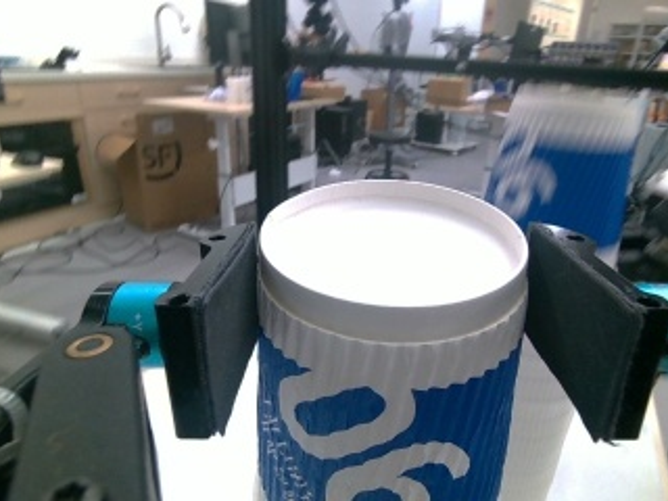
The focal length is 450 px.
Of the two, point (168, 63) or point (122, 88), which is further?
point (168, 63)

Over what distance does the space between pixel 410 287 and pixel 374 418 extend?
0.077 feet

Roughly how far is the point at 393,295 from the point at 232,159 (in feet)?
7.621

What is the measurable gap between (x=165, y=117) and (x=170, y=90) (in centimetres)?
42.8

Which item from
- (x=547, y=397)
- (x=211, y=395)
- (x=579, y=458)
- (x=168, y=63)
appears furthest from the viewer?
(x=168, y=63)

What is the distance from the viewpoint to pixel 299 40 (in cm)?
132.4

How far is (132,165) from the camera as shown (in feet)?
8.186

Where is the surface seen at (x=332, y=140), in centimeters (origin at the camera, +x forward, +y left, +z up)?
(427.4, 0.5, 103.1)

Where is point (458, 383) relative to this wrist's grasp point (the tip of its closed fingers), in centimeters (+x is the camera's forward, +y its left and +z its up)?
(-3.6, -0.8, -1.5)

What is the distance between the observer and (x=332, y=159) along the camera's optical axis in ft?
13.862

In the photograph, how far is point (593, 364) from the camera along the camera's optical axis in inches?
2.89

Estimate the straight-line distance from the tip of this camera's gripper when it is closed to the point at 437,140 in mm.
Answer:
5129

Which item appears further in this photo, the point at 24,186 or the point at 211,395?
the point at 24,186

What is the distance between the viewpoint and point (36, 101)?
223.6 centimetres

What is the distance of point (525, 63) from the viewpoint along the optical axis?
3.287 feet

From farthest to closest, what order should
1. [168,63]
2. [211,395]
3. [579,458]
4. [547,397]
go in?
[168,63] > [579,458] > [547,397] > [211,395]

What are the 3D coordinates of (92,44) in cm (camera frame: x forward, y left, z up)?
(291.2, 152.5, 130.4)

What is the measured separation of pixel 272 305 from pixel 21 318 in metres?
1.903

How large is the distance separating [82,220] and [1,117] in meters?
0.634

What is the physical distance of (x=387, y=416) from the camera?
0.254 feet

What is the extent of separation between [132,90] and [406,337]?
291.8 centimetres

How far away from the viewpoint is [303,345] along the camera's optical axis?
7.9 cm

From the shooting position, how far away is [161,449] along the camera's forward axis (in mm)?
454

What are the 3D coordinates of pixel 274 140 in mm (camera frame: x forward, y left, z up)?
(1403, 181, 337)

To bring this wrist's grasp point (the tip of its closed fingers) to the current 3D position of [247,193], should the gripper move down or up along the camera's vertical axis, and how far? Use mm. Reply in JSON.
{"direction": "up", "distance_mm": 308}

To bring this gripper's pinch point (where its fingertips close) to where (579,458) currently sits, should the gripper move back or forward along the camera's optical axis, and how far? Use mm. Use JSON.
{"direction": "forward", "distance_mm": 341}
